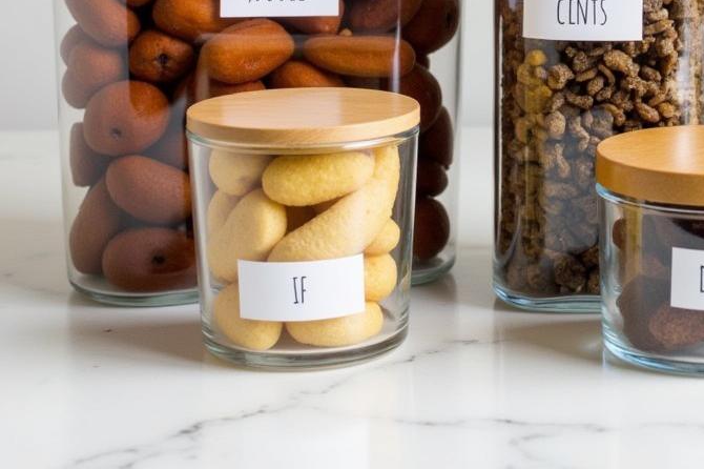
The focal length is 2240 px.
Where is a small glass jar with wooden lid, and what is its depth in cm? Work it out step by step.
Location: (304, 224)
Opposite edges: (299, 366), (308, 90)
Span in the image = √((308 − 299)² + (366 − 90)²) = 276 px
Real span ≈ 11.1 cm
Distance from the camera = focal length × real span / span in the image = 2240 × 11.1 / 276 = 90.1 cm
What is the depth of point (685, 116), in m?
0.966
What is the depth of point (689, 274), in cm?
88.1
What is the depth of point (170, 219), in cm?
97.7
